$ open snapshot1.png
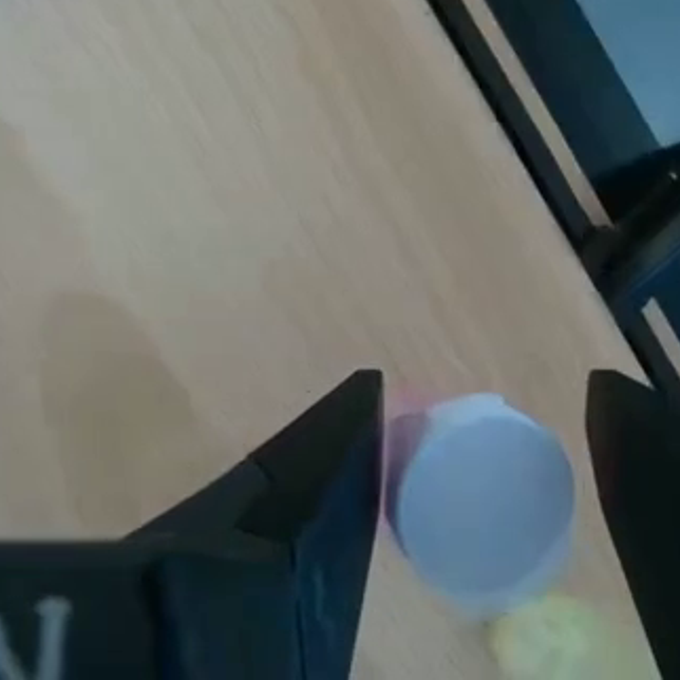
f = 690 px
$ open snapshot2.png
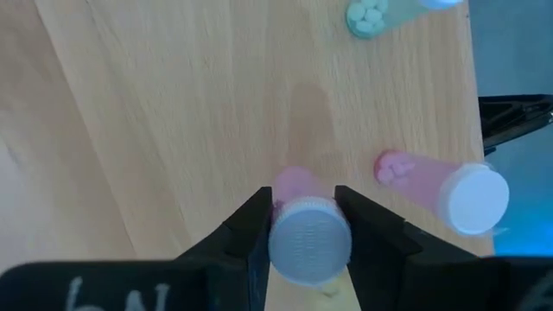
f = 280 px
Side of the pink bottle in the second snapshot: right.
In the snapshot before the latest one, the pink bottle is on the right.
